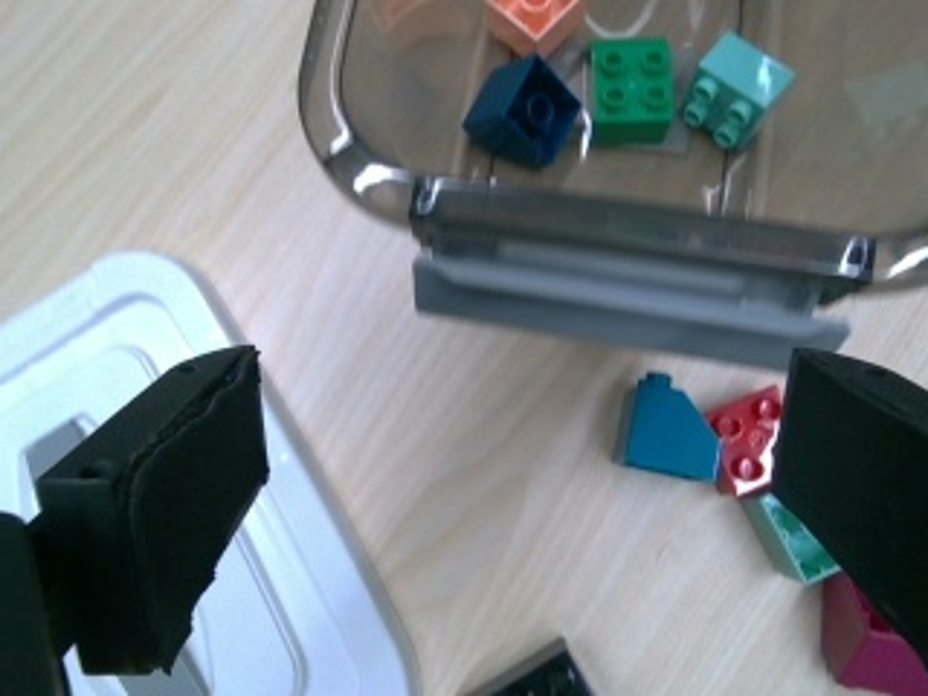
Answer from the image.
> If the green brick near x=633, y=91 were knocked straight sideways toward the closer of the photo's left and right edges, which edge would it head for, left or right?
Right
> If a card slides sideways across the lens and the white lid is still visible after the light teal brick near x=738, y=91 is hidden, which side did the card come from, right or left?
Right
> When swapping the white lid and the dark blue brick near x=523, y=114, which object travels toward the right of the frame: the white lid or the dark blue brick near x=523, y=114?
The white lid
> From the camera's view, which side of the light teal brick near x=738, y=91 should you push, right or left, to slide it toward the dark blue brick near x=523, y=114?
Right
